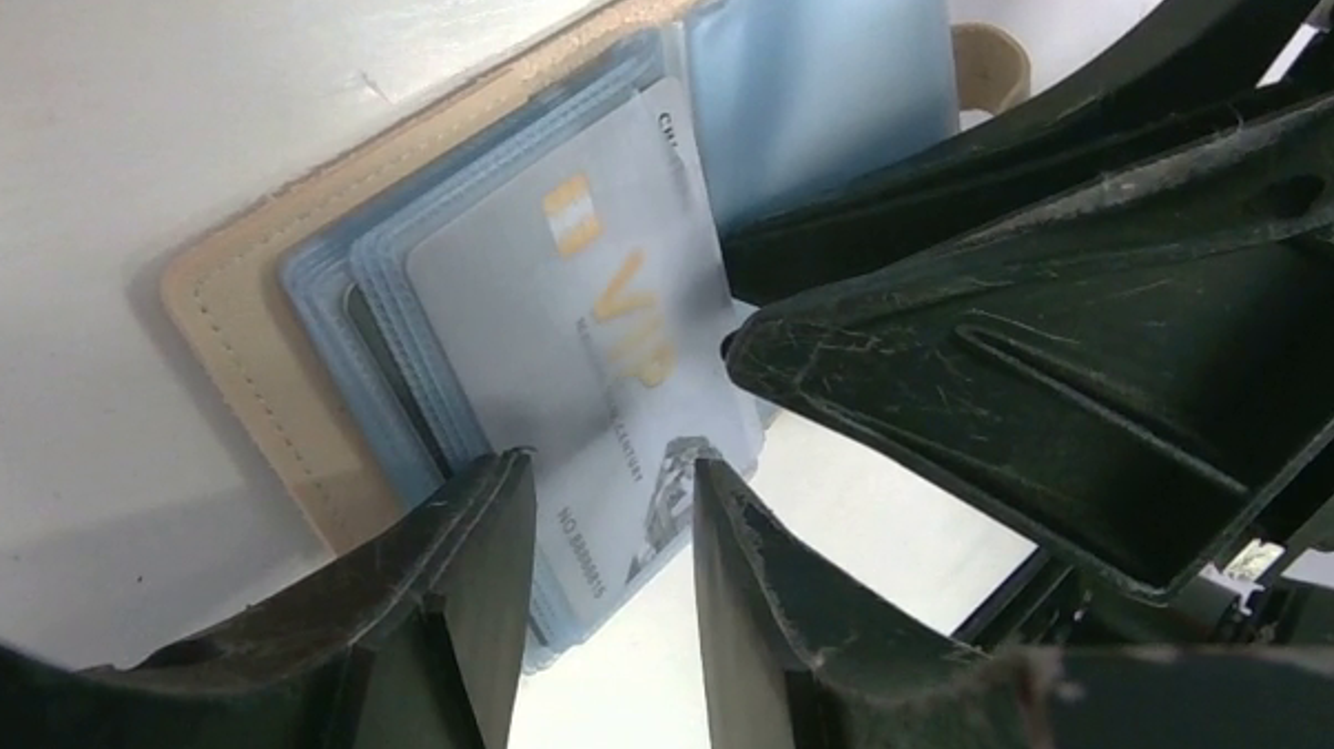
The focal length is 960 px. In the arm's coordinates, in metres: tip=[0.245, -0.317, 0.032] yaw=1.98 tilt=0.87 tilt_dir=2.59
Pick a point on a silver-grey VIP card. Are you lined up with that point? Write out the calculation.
Silver-grey VIP card: pixel (568, 282)
Where the gripper would land if lowered vertically: (547, 442)
Gap right in the image ≈ 0.006 m
Gap up in the image ≈ 0.027 m
Image right, in the arm's axes = (cos(yaw), sin(yaw)) = (cos(1.98), sin(1.98)) = (-0.398, 0.917)
Image up, in the arm's axes = (-sin(yaw), cos(yaw)) = (-0.917, -0.398)
Move = gap right × image right + gap up × image up = 0.006 × (-0.398, 0.917) + 0.027 × (-0.917, -0.398) = (-0.027, -0.005) m
Goal = tip + move = (0.245, -0.317) + (-0.027, -0.005) = (0.218, -0.322) m
Distance to move = √((-0.027)² + (-0.005)²) = 0.027 m
Lined up (within 0.02 m)? 0.027 ≥ 0.02, so no
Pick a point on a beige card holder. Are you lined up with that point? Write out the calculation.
Beige card holder: pixel (229, 309)
Where the gripper would land if lowered vertically: (547, 442)
Gap right in the image ≈ -0.043 m
Gap up in the image ≈ 0.033 m
Image right, in the arm's axes = (cos(yaw), sin(yaw)) = (cos(1.98), sin(1.98)) = (-0.398, 0.917)
Image up, in the arm's axes = (-sin(yaw), cos(yaw)) = (-0.917, -0.398)
Move = gap right × image right + gap up × image up = -0.043 × (-0.398, 0.917) + 0.033 × (-0.917, -0.398) = (-0.013, -0.053) m
Goal = tip + move = (0.245, -0.317) + (-0.013, -0.053) = (0.232, -0.370) m
Distance to move = √((-0.013)² + (-0.053)²) = 0.055 m
Lined up (within 0.02 m)? 0.055 ≥ 0.02, so no
